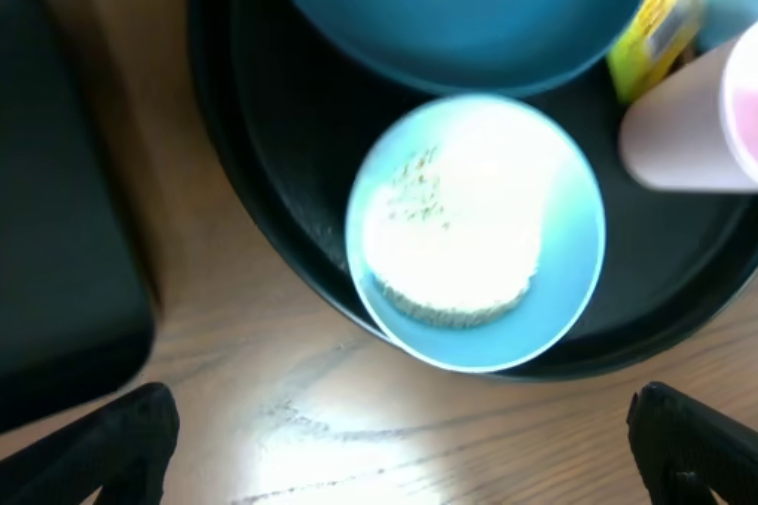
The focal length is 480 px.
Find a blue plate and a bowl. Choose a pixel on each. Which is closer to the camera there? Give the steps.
Blue plate: pixel (457, 30), depth ≈ 25.1 cm
Bowl: pixel (486, 348), depth ≈ 22.5 cm
Depths: 22.5 < 25.1
Answer: bowl
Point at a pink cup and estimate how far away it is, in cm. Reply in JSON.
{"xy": [751, 125], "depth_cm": 20.5}
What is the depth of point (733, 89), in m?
0.199
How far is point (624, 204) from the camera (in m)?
0.278
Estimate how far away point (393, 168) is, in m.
0.226
